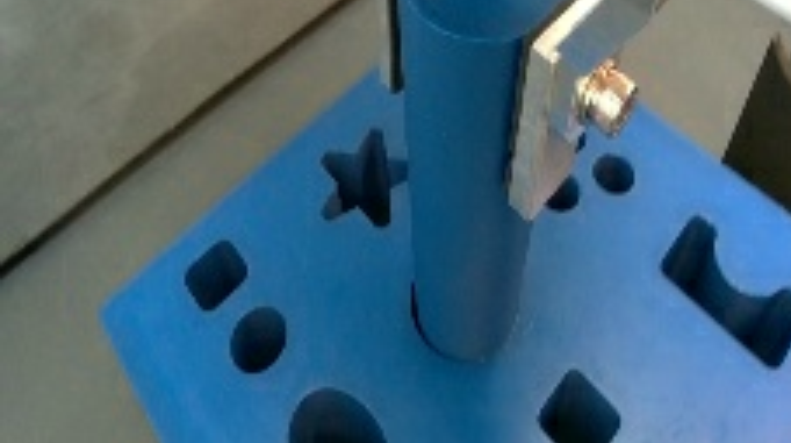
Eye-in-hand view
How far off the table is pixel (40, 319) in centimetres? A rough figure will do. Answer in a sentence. Its height is 0 centimetres.
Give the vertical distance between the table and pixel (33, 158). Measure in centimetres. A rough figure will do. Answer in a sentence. Its height is 3 centimetres.
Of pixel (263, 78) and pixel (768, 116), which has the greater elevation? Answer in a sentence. It's pixel (768, 116).
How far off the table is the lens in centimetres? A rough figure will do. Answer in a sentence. It's 24 centimetres up.
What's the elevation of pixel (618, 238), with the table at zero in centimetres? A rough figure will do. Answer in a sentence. Its height is 5 centimetres.
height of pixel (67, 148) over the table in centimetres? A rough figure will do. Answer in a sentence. It's 3 centimetres up.
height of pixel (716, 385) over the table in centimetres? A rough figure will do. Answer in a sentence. Its height is 5 centimetres.
